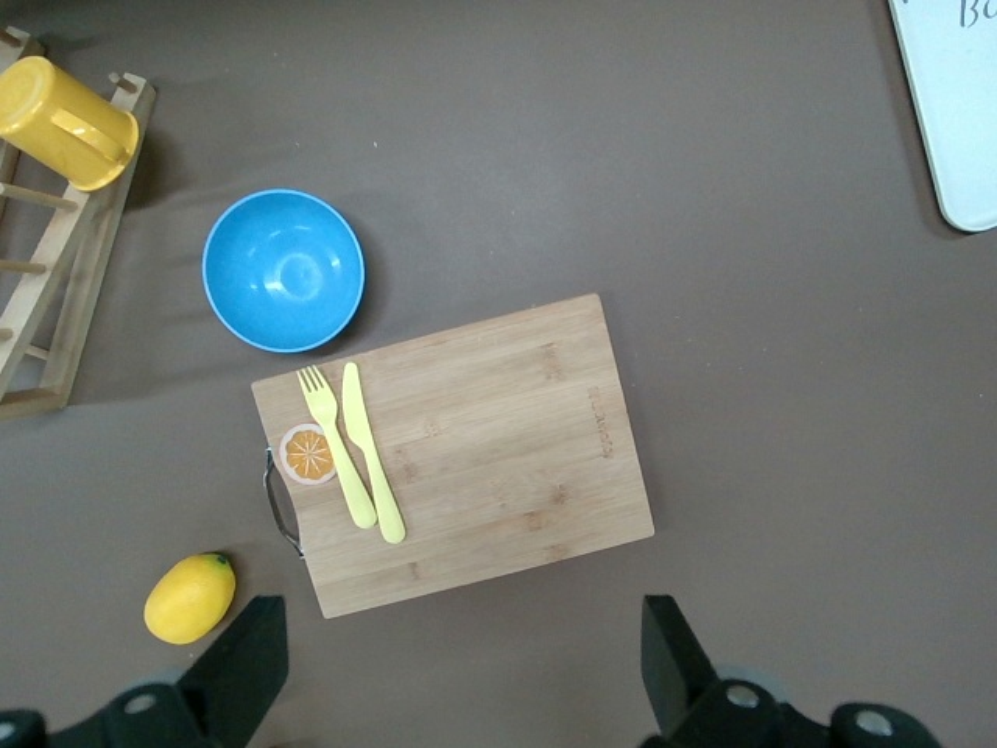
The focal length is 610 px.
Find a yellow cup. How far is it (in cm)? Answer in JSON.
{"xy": [53, 117], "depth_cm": 42.8}
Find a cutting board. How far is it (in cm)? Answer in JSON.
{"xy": [500, 421], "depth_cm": 56.1}
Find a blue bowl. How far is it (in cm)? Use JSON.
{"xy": [282, 268], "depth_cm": 54.2}
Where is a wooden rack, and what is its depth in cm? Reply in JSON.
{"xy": [70, 256], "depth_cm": 50.1}
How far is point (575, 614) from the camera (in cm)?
59.3
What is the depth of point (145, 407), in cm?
56.6
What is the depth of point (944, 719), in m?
0.612
